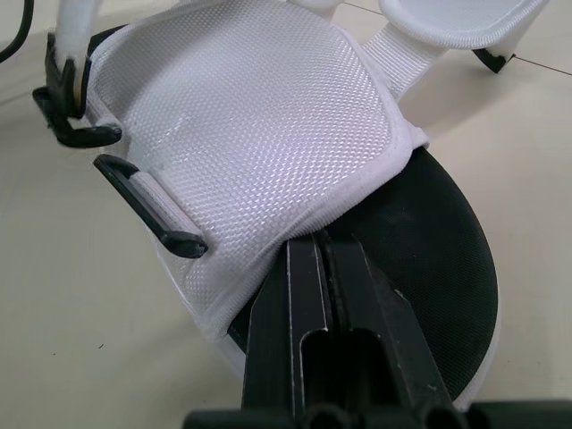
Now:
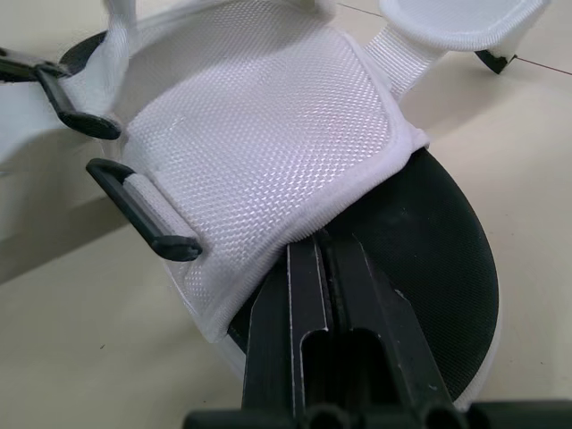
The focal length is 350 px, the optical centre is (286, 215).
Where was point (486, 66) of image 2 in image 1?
[485, 65]
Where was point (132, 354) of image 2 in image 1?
[129, 355]
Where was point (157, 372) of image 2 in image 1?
[154, 373]
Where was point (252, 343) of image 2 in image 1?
on the gripper
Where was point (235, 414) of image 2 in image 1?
on the gripper
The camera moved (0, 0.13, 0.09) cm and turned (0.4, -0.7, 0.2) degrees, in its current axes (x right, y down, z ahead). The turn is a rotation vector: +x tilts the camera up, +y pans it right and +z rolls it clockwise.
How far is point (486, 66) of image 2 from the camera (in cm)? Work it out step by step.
In image 1: (485, 65)
Lens distortion: small
Corrected for the turn = (485, 65) rotated by (-0.4, 0.7, -0.2) degrees = (490, 66)
Shift in x = 490 - 486 = 4 px, too small to triangulate
Estimated depth ≈ 20.1 cm
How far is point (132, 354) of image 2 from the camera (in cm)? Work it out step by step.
In image 1: (129, 355)
Lens distortion: small
Corrected for the turn = (129, 355) rotated by (-0.4, 0.7, -0.2) degrees = (134, 358)
Shift in y = 358 - 354 = 4 px, too small to triangulate
Estimated depth ≈ 9.5 cm
